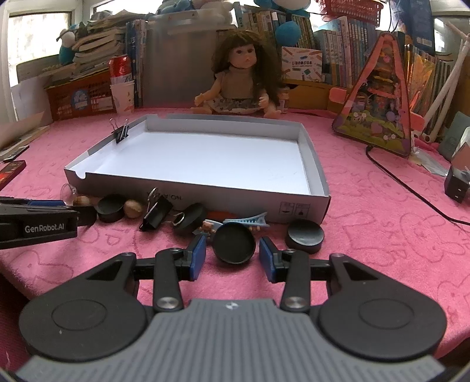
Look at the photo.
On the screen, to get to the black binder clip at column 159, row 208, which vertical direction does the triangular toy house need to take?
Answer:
Down
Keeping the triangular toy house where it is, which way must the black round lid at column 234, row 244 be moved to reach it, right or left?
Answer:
Right
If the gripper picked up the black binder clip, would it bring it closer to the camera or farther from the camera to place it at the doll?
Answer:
Farther
